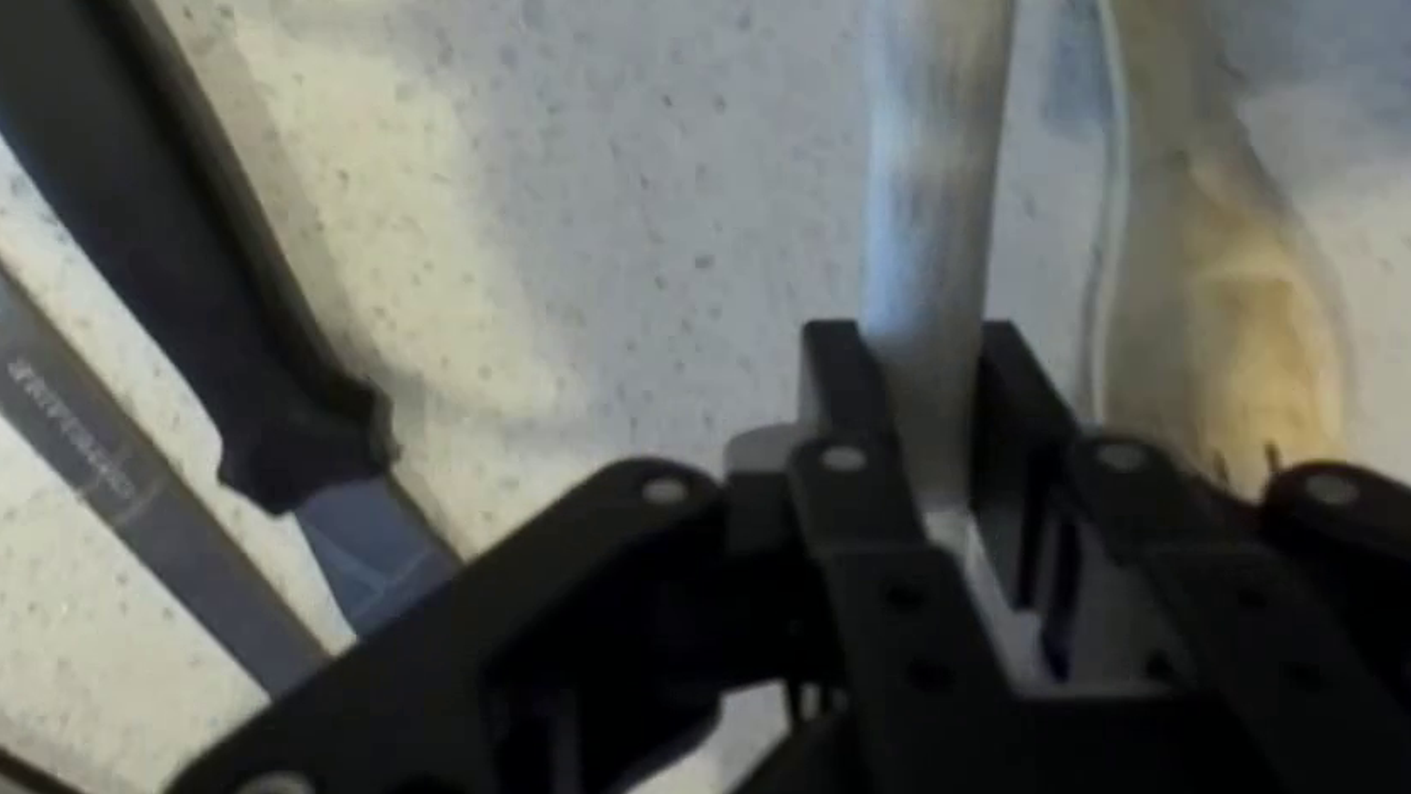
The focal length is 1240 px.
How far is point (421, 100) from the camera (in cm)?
24.3
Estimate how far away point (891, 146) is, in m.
0.144
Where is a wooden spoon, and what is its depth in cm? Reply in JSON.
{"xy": [1252, 336], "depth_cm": 27.9}
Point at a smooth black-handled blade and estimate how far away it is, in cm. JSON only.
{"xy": [143, 175], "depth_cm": 22.3}
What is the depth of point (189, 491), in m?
0.267
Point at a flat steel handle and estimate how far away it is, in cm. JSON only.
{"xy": [90, 447], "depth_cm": 25.9}
